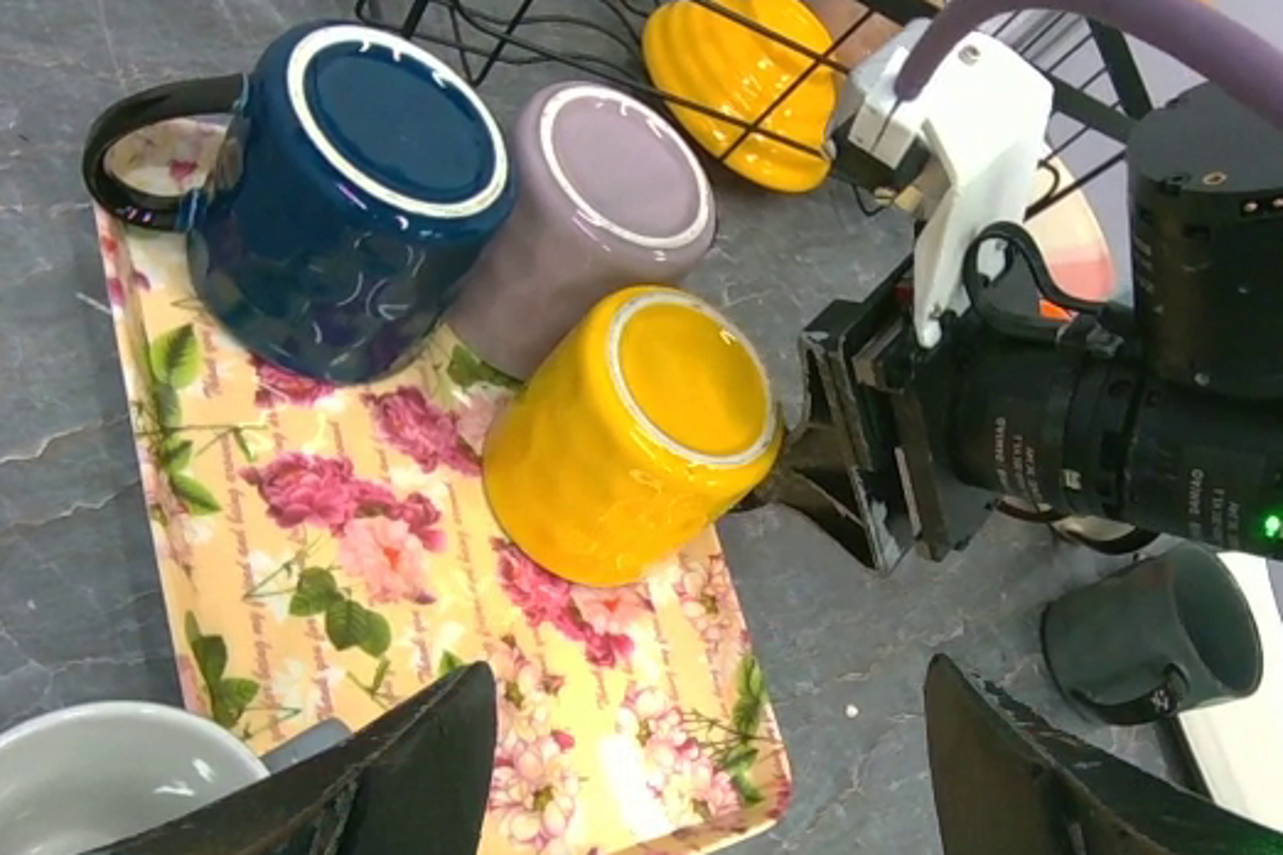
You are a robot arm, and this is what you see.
Input: If the yellow mug @ (630, 431) and the upturned blue mug @ (337, 195) got mixed up and traded places, where would the upturned blue mug @ (337, 195) sit relative to the yellow mug @ (630, 431) afterward, left or right?
Output: right
Input: If a sheet were pulled sideways across the picture so it covered the upturned blue mug @ (337, 195) before the yellow mug @ (630, 431), which side would it come from, left or right?
Output: left
Input: Which of the upturned blue mug @ (337, 195) or the yellow mug @ (630, 431) leaves more empty space between itself and the bottom of the image?
Output: the upturned blue mug
